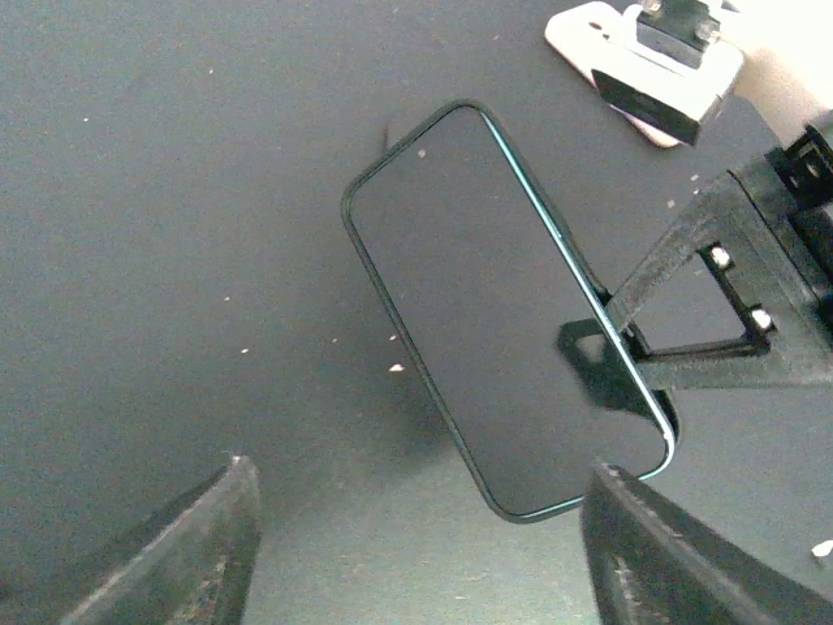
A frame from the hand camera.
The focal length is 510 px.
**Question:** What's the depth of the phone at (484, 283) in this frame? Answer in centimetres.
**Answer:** 19.1 cm, roughly.

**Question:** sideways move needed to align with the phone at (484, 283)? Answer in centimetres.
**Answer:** My estimate is 2.3 cm to the right.

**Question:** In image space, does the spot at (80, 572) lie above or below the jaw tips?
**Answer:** In the image, the spot at (80, 572) is below the jaw tips.

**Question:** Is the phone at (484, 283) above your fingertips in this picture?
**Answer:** Yes.

